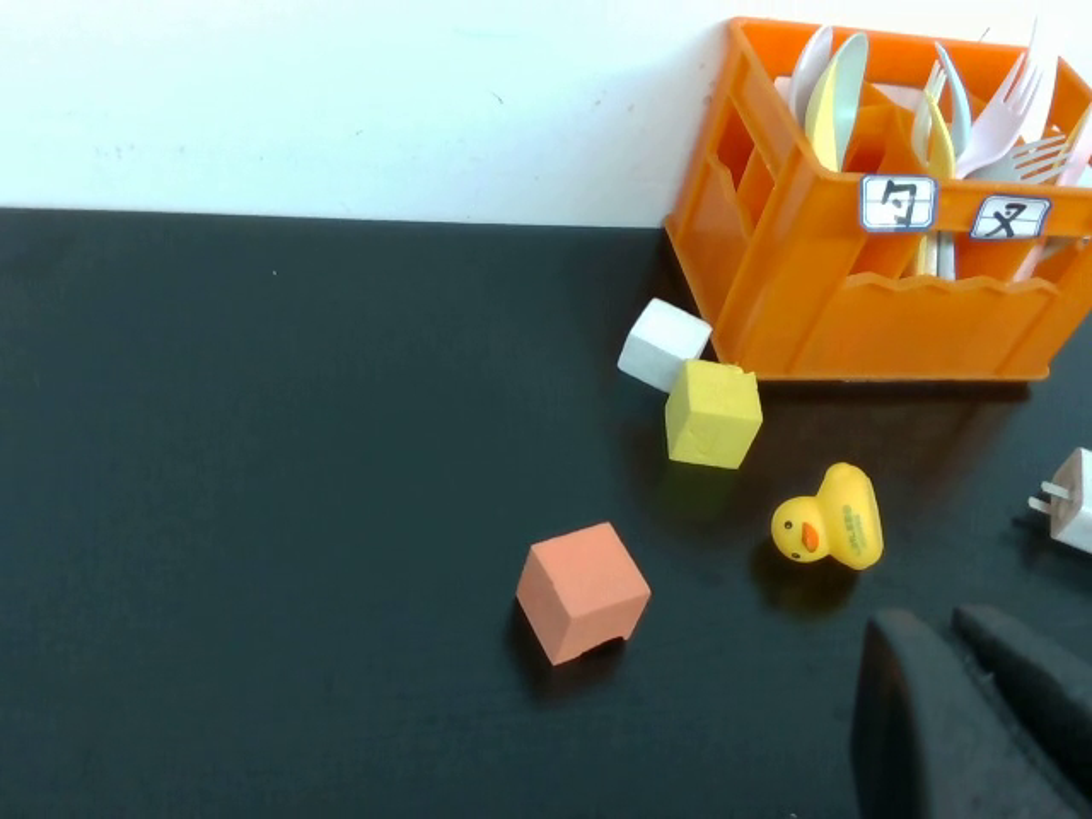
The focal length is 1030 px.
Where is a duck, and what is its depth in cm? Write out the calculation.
Position in the image: (831, 521)
Opposite edges: (773, 516), (879, 516)
Apparent size = 879 - 773 = 106 px
Actual size ≈ 4.8 cm
Depth = focal length * actual size / apparent size = 1030 * 4.8 / 106 = 46.6 cm
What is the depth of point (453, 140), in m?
0.593
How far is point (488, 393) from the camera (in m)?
0.536
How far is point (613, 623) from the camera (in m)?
0.427
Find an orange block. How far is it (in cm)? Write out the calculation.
Position in the image: (582, 592)
Opposite edges: (529, 618), (634, 564)
Apparent size = sqrt((634 - 529)^2 + (618 - 564)^2) = 118 px
Actual size ≈ 5.0 cm
Depth = focal length * actual size / apparent size = 1030 * 5.0 / 118 = 43.6 cm
